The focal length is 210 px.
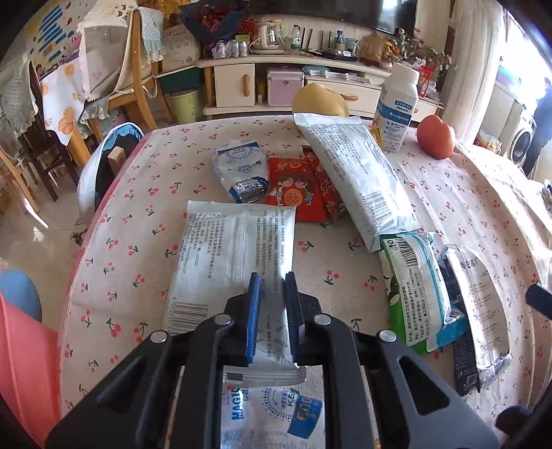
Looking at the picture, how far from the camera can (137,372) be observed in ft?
0.15

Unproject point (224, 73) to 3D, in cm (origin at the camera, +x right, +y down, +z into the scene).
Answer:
(-28.4, -88.8, 97.9)

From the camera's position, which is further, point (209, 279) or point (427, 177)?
point (427, 177)

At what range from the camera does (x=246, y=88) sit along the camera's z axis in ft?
3.51

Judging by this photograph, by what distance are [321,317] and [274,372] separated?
46mm

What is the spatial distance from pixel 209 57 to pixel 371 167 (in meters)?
1.29

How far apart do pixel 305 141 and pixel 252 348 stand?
10.29 inches

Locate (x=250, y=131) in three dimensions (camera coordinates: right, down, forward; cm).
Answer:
(-3.2, -13.9, 29.0)

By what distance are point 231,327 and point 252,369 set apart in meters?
0.04

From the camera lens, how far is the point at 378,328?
0.13 meters

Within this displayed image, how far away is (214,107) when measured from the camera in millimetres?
1163

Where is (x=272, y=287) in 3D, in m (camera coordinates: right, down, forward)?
(0.000, 0.036, 0.121)

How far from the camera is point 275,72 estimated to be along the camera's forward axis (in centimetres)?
98.5

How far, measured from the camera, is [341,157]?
0.17 meters

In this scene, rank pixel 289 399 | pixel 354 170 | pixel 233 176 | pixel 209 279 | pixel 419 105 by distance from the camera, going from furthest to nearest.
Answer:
pixel 419 105, pixel 233 176, pixel 354 170, pixel 209 279, pixel 289 399

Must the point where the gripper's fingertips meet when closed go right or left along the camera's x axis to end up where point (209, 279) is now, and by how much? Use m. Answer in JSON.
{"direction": "left", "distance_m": 0.040}

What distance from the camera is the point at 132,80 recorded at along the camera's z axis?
75.7cm

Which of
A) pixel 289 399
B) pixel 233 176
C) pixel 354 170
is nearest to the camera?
pixel 289 399

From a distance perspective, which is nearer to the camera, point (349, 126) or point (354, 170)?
point (354, 170)

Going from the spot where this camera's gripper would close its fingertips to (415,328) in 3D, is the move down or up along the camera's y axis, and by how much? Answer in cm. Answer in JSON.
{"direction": "down", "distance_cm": 3.6}

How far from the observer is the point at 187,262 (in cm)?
13.6

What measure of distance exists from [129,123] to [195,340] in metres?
0.47

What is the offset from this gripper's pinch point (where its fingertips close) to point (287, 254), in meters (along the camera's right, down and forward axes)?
(0.010, -0.016, 0.007)

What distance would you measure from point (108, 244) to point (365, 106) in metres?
1.51

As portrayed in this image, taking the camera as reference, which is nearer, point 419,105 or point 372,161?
point 372,161

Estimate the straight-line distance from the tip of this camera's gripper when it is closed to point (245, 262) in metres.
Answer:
0.02

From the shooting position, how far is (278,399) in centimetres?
8.8
